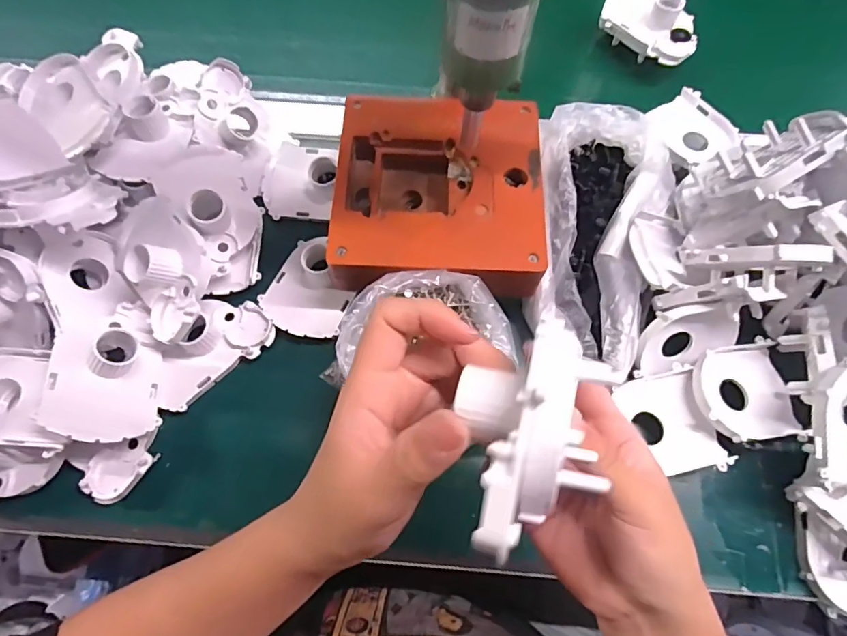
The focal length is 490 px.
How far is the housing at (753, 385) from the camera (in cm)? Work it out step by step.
Edge pixels: (722, 348), (759, 440)
Actual size ≈ 7.1 cm
Size in pixels = √((759 − 722)² + (440 − 348)²) = 99 px
Distance from the camera = focal length × actual size ÷ size in pixels = 490 × 7.1 ÷ 99 = 35.1 cm
